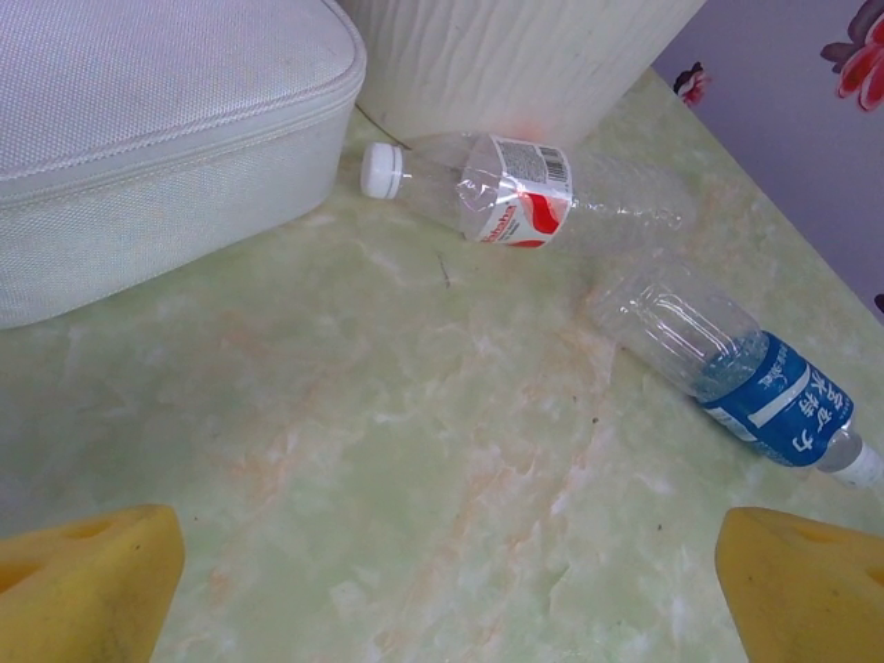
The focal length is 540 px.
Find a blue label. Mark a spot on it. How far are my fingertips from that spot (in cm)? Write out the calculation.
Where the fingertips would meet: at (448, 500), depth: about 9.5 cm
Blue label: at (788, 410), depth: about 32.1 cm
Forward = object depth - fingertip depth = 32.1 - 9.5 = 22.6 cm
Right of the fingertips: about 20.5 cm
Down from the fingertips: about 1.8 cm
Distance = sqrt(forward^2 + right^2 + down^2) = sqrt(22.6^2 + 20.5^2 + 1.8^2) = 30.6 cm
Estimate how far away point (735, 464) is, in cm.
35.9
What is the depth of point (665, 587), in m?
0.302
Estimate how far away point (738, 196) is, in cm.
50.3
